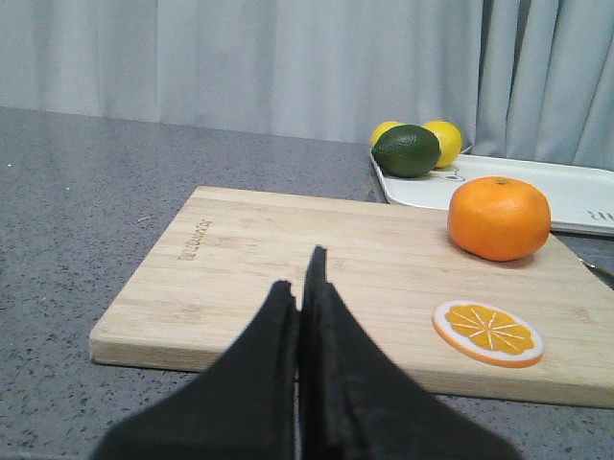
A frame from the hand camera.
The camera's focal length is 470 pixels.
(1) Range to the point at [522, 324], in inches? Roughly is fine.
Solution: ~11 in
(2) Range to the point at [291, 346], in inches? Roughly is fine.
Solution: ~4 in
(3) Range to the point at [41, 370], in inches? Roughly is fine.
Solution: ~9 in
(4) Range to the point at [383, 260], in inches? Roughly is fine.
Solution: ~13 in
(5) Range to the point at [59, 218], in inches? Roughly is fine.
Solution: ~15 in
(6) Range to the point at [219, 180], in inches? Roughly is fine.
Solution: ~21 in
